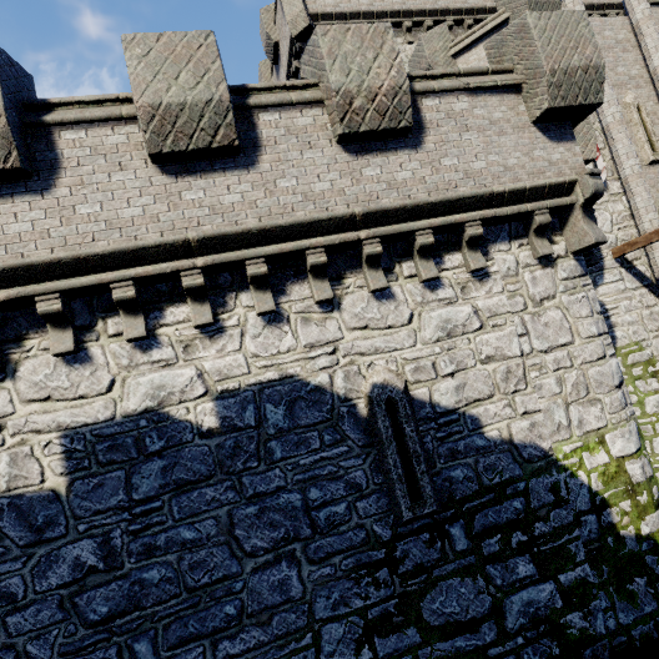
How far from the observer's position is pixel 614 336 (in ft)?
42.8

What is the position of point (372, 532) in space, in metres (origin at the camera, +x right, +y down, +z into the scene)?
(0.70, 3.28, 6.33)

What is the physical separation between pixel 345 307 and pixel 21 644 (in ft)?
21.6

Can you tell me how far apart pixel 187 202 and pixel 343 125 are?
2836 mm

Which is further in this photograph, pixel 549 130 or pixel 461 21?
pixel 461 21

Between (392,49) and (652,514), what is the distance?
961 cm

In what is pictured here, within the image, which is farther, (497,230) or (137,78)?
(497,230)

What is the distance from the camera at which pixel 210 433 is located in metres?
6.17

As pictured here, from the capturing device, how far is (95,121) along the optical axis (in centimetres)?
623

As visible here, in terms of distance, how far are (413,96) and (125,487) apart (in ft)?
26.8

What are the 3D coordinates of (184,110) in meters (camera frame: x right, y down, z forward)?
(-2.15, -3.24, 6.06)

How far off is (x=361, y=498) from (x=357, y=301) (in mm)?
3304

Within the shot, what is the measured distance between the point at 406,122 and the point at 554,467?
21.8 ft

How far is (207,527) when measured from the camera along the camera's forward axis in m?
5.91

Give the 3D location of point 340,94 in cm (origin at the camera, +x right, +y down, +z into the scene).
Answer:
(18, -379, 661)

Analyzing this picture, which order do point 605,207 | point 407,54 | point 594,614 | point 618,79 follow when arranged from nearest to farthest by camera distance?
1. point 594,614
2. point 605,207
3. point 618,79
4. point 407,54

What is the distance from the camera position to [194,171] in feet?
21.0

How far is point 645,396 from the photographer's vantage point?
1269 centimetres

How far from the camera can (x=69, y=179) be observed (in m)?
6.02

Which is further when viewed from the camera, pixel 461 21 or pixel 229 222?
pixel 461 21

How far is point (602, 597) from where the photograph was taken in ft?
22.5

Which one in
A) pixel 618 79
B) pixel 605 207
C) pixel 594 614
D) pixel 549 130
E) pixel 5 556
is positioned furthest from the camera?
pixel 618 79

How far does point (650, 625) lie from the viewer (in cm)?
691
